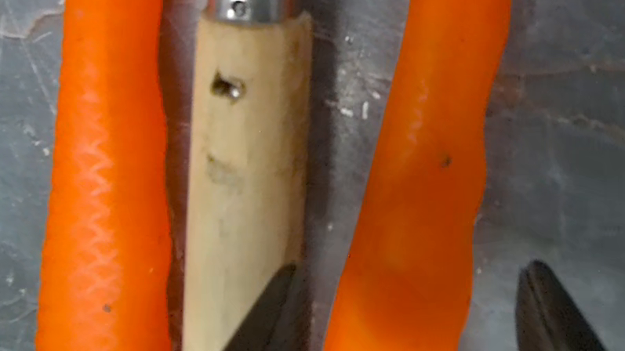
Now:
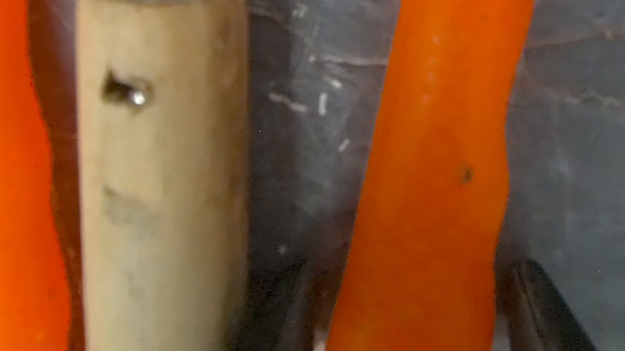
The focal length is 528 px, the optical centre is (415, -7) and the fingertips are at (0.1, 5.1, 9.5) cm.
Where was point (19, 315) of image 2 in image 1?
[139, 251]
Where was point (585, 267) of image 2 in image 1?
[578, 266]
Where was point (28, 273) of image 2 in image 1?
[147, 221]
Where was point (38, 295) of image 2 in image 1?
[151, 239]
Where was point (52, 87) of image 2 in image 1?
[170, 85]
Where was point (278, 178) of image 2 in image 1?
[328, 166]
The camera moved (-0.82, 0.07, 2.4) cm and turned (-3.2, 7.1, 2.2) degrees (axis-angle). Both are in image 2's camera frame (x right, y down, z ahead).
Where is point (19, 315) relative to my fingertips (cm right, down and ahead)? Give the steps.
Match in image 1: (139, 251)
Lens distortion: small
Corrected for the turn = (139, 251) rotated by (3.2, -7.1, -2.2) degrees = (69, 245)
Parallax in y = 245 - 315 = -70 px
Pixels from centre = 245 - (-7) = 252 px
Depth = (focal length · move down - pixels from centre · move ahead) / parallax = (528 · 0.07 - 252 · 2.4) / (-70) = (36.96 - 604.8) / (-70) = -567.84 / (-70) = 8.1 cm
Right of the camera ≈ -6.1 cm
Down from the camera ≈ 4.6 cm
Offset = (right, down, depth) - fingertips = (-6.1, 4.6, 8.1) - (0.1, 5.1, 9.5) = (-6.2, -0.5, -1.4) cm
Between the fingers? no
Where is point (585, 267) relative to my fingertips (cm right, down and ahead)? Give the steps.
Match in image 1: (578, 266)
Lens distortion: small
Corrected for the turn = (578, 266) rotated by (3.2, -7.1, -2.2) degrees = (515, 217)
Parallax in x = 515 - 585 = -70 px
Pixels from centre = 515 - 415 = 100 px
Depth = (focal length · move right - pixels from centre · move ahead) / parallax = (528 · (-0.82) - 100 · 2.4) / (-70) = (-432.96 - 240) / (-70) = -672.96 / (-70) = 9.6 cm
Right of the camera ≈ 3.1 cm
Down from the camera ≈ 4.7 cm
Offset = (right, down, depth) - fingertips = (3.1, 4.7, 9.6) - (0.1, 5.1, 9.5) = (3.0, -0.4, 0.1) cm
Between the fingers? maybe
